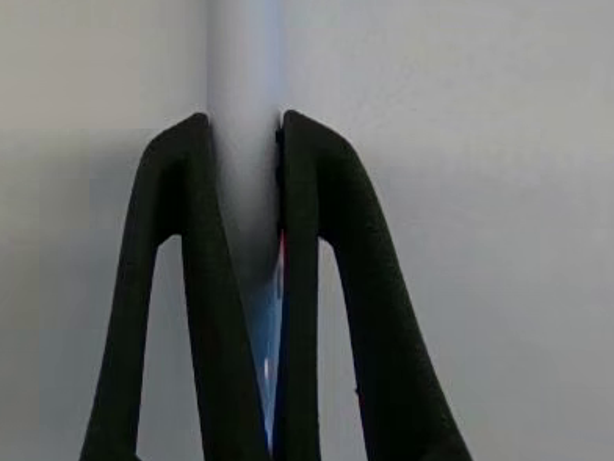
Distance of the spot at pixel column 455, row 96 from the lens? About 167 millimeters
Tell me how far into the scene the spot at pixel column 256, row 35 sits, measured from the camera. About 155 millimeters
How far away from the viewer does the spot at pixel column 252, row 160 sit? About 151 millimeters
Kindly provide the distance between the spot at pixel column 252, row 160 and the spot at pixel column 49, row 372. About 46 millimeters
What is the distance between the spot at pixel column 82, row 292 and the spot at pixel column 462, row 322, measured point to point? About 60 millimeters
How far away from the viewer does the spot at pixel column 462, row 322 sit? About 167 millimeters
distance the spot at pixel column 470, row 25 and the spot at pixel column 256, row 35 About 37 millimeters
Give me the range from the camera to the spot at pixel column 470, row 25. About 168 millimeters
